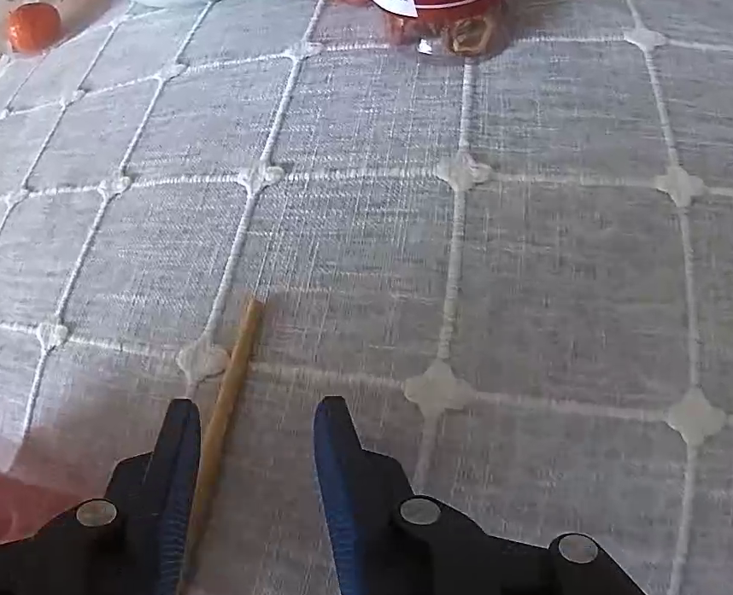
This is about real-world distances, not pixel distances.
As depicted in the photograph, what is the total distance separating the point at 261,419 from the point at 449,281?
6.5cm

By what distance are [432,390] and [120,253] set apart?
126 millimetres

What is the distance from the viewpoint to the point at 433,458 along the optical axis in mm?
128

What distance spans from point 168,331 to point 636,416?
14.1cm

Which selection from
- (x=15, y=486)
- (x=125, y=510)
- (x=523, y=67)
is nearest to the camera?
(x=125, y=510)

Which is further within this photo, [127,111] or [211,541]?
[127,111]

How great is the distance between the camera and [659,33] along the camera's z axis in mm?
167

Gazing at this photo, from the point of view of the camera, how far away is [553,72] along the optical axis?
0.563 feet

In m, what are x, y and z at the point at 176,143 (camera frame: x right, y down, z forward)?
(-0.078, -0.065, 0.203)

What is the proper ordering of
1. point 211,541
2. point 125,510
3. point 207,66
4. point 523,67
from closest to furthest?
point 125,510 < point 211,541 < point 523,67 < point 207,66

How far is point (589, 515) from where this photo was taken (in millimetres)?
112

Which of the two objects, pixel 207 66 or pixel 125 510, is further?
pixel 207 66

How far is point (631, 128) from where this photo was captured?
0.154 meters

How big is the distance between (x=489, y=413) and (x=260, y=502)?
6.4 cm

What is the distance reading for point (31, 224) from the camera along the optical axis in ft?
0.676

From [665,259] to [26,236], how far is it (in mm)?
251

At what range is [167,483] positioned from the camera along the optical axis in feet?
0.272

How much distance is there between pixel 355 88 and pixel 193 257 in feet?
0.293

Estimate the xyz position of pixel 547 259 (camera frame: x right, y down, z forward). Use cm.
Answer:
(5.2, -1.0, 14.4)

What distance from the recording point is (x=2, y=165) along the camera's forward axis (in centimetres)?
23.8

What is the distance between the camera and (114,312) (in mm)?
171

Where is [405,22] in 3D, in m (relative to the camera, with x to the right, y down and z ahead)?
(0.018, -0.100, 0.175)

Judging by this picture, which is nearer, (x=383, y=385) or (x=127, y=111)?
(x=383, y=385)
